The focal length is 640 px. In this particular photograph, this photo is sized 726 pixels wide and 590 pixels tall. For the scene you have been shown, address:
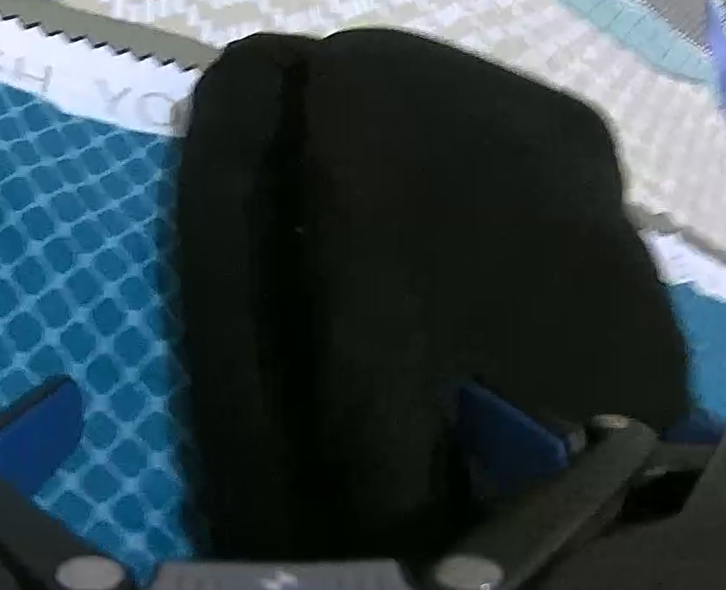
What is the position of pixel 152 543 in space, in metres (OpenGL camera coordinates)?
(-0.055, -0.069, -0.159)

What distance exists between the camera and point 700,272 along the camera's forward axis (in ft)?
1.553

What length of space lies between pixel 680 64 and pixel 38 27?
761mm

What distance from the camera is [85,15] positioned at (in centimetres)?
22.5

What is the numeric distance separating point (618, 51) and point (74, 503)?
67.0 centimetres

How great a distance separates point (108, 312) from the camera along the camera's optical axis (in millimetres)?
181

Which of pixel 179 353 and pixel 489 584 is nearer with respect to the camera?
pixel 489 584

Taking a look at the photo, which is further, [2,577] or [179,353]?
[179,353]

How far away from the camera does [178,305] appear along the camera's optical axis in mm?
193

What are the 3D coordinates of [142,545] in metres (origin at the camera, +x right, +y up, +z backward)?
(-0.057, -0.069, -0.157)

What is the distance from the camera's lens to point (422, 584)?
62mm

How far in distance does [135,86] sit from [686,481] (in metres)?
0.224

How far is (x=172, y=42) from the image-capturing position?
248 mm

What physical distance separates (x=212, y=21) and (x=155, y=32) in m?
0.033

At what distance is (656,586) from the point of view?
57mm

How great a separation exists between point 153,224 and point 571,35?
1.601 ft

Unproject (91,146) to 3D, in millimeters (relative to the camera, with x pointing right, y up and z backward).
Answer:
(-92, 50, -201)

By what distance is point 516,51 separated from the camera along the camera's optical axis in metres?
0.443

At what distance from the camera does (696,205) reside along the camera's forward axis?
0.541m

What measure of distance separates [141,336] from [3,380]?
45 mm
